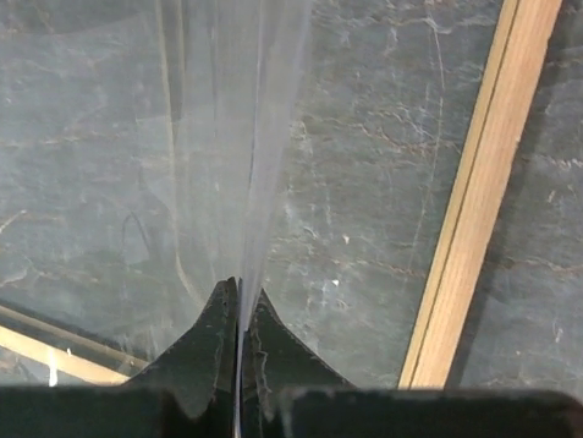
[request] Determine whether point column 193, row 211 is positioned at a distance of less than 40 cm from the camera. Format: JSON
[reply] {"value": true}
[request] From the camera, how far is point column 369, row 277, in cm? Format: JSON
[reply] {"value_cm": 27.1}
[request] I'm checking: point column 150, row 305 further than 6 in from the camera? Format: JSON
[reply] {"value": true}
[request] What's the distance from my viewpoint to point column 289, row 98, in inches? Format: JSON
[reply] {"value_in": 10.2}
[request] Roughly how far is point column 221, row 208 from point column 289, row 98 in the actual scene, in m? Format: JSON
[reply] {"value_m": 0.067}
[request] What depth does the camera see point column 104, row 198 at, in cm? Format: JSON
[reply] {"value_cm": 30.8}
